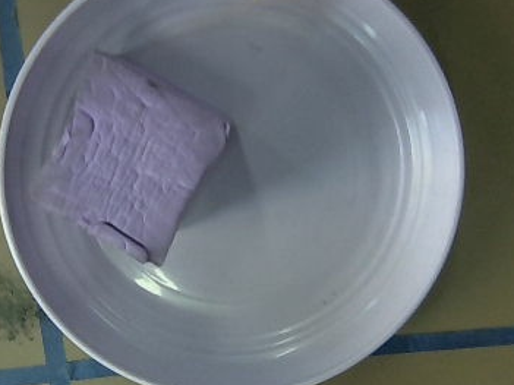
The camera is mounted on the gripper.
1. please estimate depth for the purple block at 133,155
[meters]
0.27
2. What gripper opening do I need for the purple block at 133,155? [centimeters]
6
